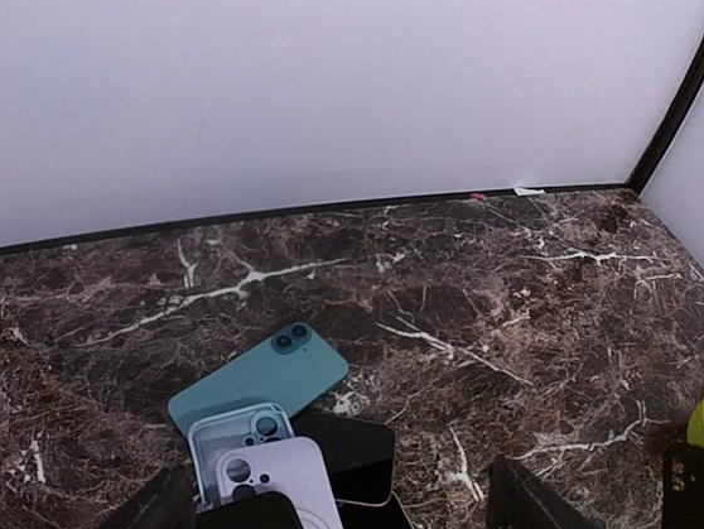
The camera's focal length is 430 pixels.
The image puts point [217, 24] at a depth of 0.343 m.
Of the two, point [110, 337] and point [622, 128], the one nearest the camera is point [110, 337].
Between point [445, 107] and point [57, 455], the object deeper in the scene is point [445, 107].
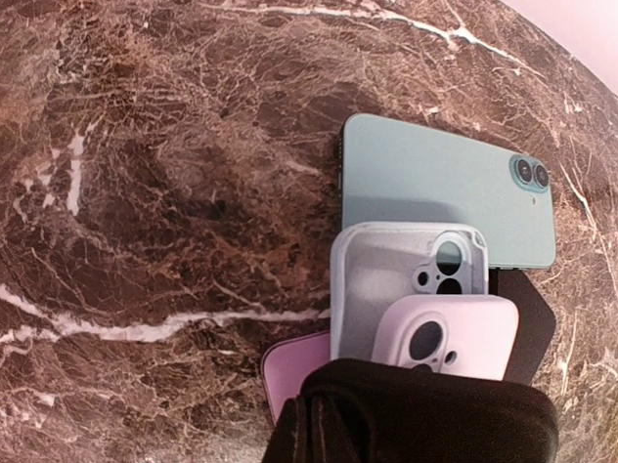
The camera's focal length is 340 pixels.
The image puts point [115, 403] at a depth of 0.120 m.
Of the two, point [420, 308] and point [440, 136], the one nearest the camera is point [420, 308].
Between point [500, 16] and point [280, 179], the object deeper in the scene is point [500, 16].
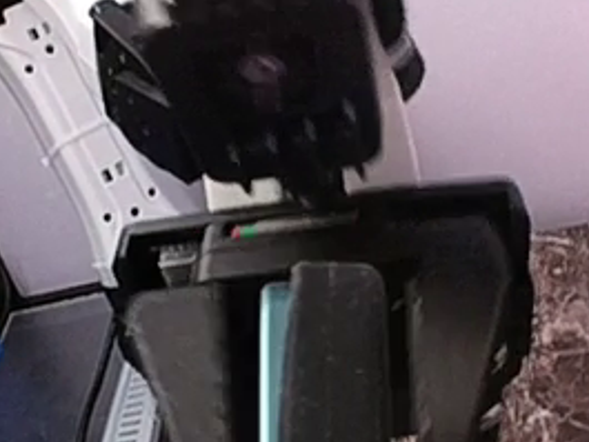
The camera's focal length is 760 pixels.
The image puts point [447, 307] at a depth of 0.153 m.
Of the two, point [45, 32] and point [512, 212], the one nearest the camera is point [512, 212].
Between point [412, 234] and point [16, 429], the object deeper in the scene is point [16, 429].
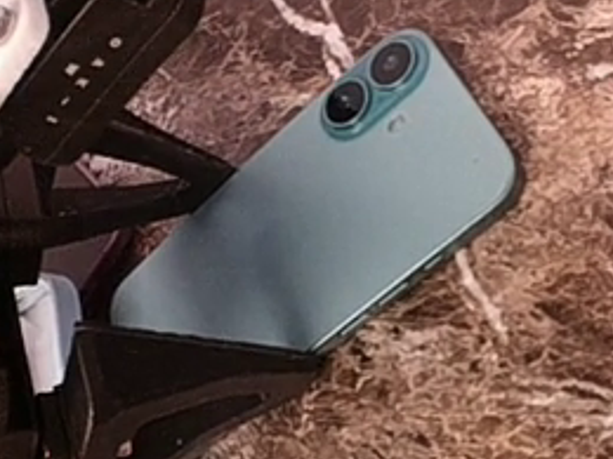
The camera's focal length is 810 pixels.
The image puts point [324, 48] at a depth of 0.265 m.
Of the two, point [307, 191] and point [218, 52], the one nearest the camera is point [307, 191].
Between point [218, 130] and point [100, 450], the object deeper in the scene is point [218, 130].
